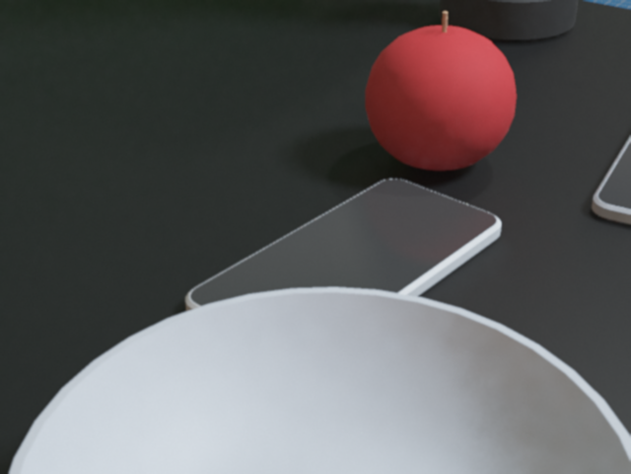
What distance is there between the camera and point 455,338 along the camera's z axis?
1.043 feet

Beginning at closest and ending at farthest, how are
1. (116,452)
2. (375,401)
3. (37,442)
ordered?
1. (37,442)
2. (116,452)
3. (375,401)

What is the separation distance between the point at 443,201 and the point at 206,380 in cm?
18.2

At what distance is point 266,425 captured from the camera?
0.319 meters

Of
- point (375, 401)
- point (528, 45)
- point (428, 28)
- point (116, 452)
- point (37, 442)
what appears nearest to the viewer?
point (37, 442)

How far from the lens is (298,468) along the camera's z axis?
309 millimetres

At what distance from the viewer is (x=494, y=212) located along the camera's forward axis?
0.462 meters

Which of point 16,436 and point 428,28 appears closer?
point 16,436

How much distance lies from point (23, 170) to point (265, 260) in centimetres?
17.3

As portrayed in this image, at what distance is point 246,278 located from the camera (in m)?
0.399

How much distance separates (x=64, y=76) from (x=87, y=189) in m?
0.167

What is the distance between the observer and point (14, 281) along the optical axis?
0.414m

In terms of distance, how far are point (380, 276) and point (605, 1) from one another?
332.9 centimetres

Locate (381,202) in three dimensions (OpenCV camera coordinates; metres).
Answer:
(0.032, -0.017, 0.455)

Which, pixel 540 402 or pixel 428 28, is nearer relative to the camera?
pixel 540 402

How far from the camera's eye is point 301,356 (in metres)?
0.328

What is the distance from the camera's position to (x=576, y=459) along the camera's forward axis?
0.277 meters

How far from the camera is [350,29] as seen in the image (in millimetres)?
702

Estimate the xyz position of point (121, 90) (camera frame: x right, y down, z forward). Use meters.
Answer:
(-0.125, -0.095, 0.603)

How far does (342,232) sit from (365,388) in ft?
0.393

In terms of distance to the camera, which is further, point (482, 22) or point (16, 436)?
point (482, 22)

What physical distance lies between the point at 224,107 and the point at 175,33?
0.148 meters

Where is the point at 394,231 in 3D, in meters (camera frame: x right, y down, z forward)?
(0.037, -0.003, 0.432)
